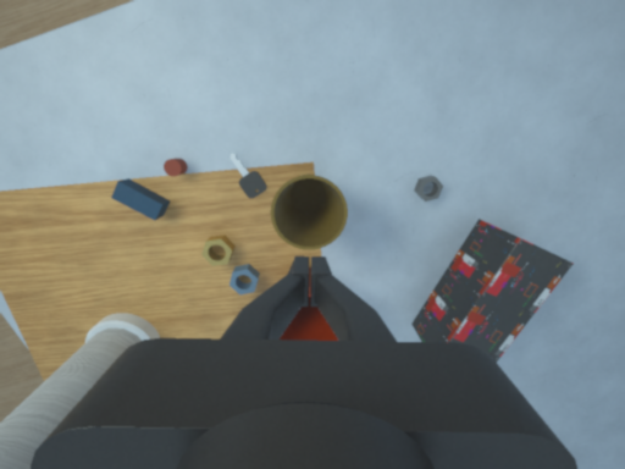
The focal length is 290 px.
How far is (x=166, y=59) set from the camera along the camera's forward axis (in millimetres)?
298

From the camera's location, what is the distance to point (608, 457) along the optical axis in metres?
0.499

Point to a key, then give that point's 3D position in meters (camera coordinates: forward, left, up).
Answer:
(249,180), at (0.334, 0.072, 0.062)

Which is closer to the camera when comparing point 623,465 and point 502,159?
point 502,159

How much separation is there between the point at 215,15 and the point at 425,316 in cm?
41.5

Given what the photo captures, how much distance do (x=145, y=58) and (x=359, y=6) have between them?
22.1 centimetres

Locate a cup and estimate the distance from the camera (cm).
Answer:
(309, 211), 34.7 cm

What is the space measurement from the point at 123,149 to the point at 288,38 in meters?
0.215

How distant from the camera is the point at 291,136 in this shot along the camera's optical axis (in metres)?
0.324

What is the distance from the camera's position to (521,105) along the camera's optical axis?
32.0cm

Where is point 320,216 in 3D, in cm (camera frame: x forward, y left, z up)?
(32.4, -0.9, 2.0)

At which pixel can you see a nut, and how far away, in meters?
(213, 254), 0.358 meters

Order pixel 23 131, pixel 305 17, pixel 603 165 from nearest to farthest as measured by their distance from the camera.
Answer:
1. pixel 305 17
2. pixel 23 131
3. pixel 603 165

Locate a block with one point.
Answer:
[140,199]

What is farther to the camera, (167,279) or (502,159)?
(167,279)

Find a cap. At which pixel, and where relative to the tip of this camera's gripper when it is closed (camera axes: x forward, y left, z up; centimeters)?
(175,166), offset (15.6, 14.6, 9.3)

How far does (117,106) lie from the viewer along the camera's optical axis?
0.311 metres

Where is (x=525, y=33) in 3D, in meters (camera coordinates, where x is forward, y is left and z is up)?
(0.298, -0.218, 0.205)

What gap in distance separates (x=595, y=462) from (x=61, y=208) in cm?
90.2

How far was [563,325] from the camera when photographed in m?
0.412

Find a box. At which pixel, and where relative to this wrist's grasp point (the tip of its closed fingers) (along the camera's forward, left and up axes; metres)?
(490, 291), offset (0.149, -0.188, -0.040)

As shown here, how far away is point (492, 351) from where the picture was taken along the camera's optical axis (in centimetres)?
33.1

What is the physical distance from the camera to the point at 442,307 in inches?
14.06
